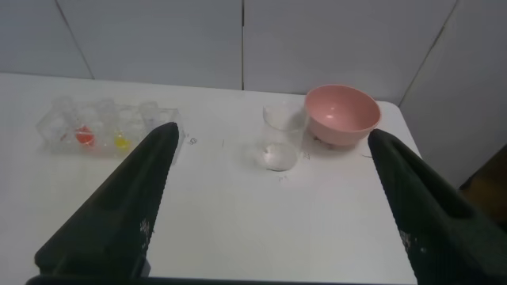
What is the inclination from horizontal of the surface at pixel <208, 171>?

0 degrees

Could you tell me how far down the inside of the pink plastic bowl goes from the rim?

6.2 centimeters

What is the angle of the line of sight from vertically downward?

43 degrees

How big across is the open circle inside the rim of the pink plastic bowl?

14.1 centimeters

